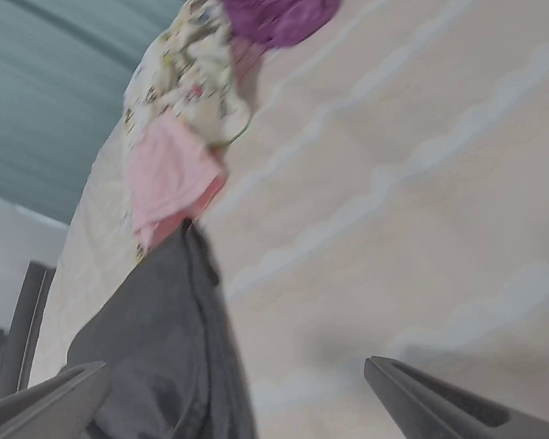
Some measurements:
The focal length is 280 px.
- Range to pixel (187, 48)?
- about 0.283 metres
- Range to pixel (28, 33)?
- about 0.976 metres
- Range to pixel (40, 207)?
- about 1.909 metres
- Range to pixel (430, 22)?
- about 0.158 metres
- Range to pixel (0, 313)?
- about 1.434 metres
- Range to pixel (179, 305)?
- about 0.208 metres
